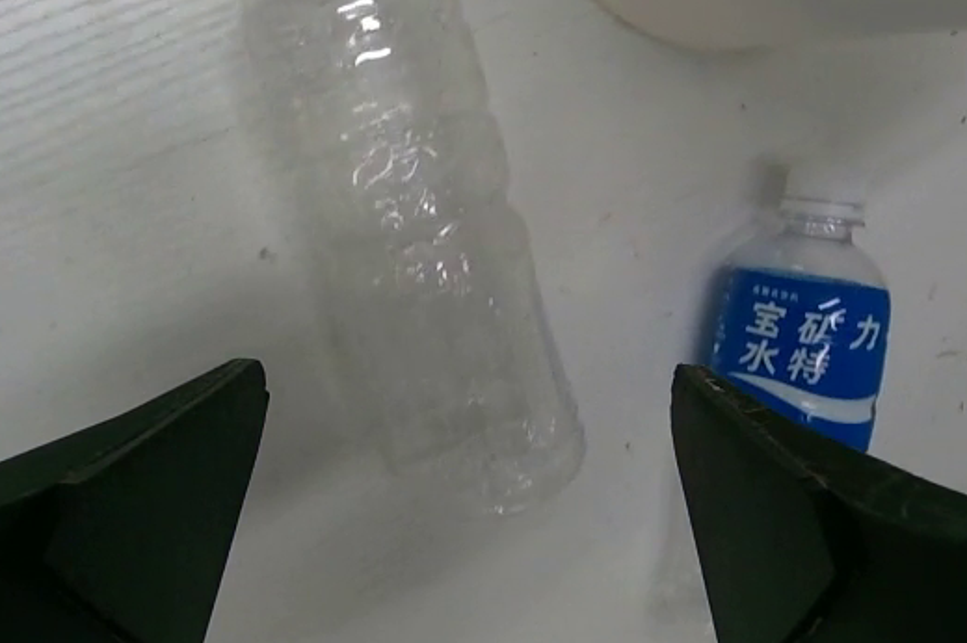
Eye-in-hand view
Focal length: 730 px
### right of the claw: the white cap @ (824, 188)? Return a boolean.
True

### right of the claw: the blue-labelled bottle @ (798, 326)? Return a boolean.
True

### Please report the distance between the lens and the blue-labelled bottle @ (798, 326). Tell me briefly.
The depth of the blue-labelled bottle @ (798, 326) is 27.0 centimetres.

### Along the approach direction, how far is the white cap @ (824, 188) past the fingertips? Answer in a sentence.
For the fingertips to be even with the white cap @ (824, 188), the arm must advance 12.7 centimetres.

